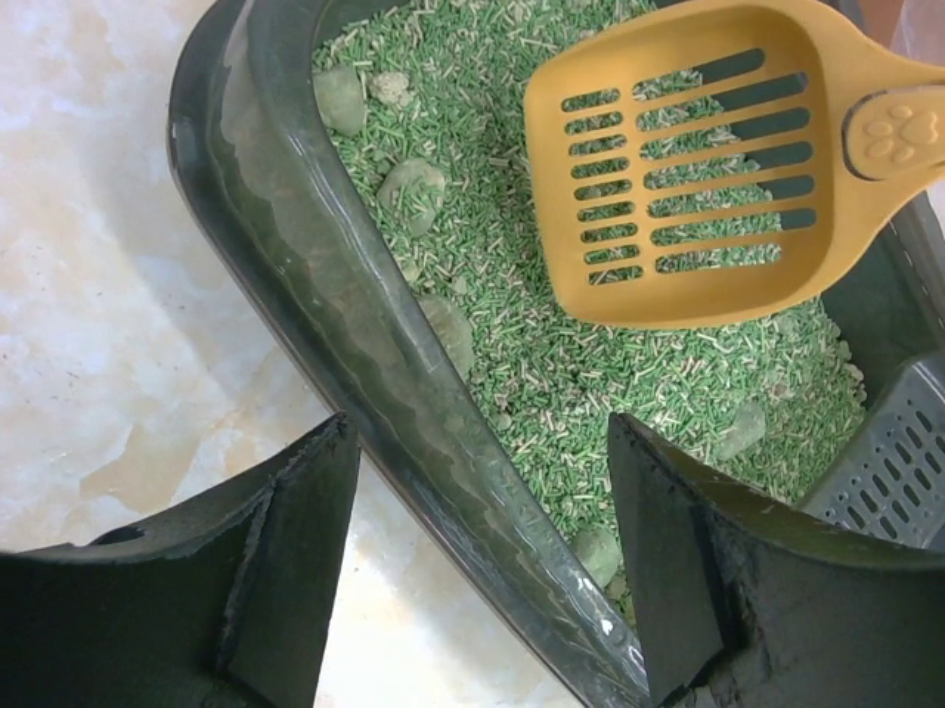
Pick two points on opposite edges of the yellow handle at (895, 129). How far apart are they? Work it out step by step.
Actual span ≈ 2.1 cm
Endpoints: (893, 92), (898, 175)
Span in pixels = √((898 - 893)² + (175 - 92)²) = 83 px
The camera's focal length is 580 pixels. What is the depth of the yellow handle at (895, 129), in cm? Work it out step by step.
Distance = focal length · actual span / span in pixels = 580 · 2.1 / 83 = 14.7 cm
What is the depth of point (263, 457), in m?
0.235
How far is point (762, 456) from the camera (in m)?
0.295
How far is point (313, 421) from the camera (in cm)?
24.3
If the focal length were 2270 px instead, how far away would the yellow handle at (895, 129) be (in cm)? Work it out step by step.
Distance = focal length · actual span / span in pixels = 2270 · 2.1 / 83 = 57.4 cm
